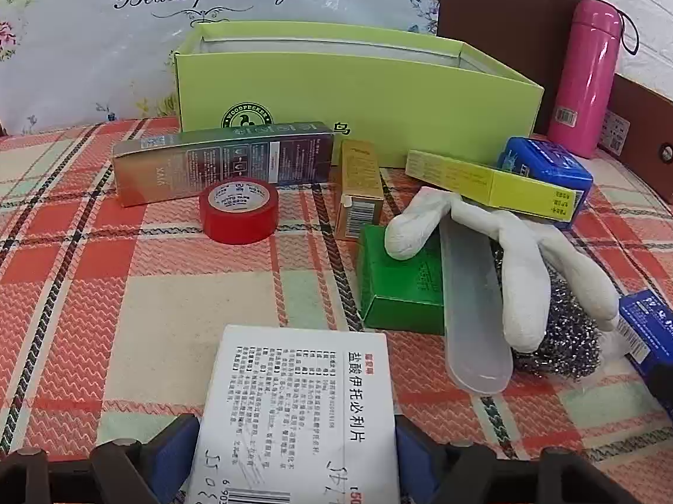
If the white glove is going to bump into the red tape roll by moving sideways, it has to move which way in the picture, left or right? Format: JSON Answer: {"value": "left"}
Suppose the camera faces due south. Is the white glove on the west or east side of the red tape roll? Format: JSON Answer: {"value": "west"}
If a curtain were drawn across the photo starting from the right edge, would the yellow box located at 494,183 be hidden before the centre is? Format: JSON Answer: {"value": "yes"}
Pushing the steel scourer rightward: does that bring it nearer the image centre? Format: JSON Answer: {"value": "no"}
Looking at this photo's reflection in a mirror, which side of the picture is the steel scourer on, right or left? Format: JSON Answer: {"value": "left"}
